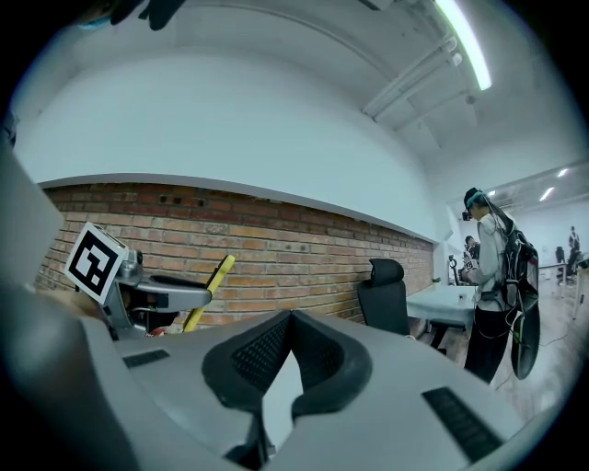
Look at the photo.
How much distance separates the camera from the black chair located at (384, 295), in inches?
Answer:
Approx. 28.7 in
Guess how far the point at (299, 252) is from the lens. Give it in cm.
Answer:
Approx. 72.0 cm
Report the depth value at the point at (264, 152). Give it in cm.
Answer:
Approx. 57.3 cm
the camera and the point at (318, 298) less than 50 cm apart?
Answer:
No
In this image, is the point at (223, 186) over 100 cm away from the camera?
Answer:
No
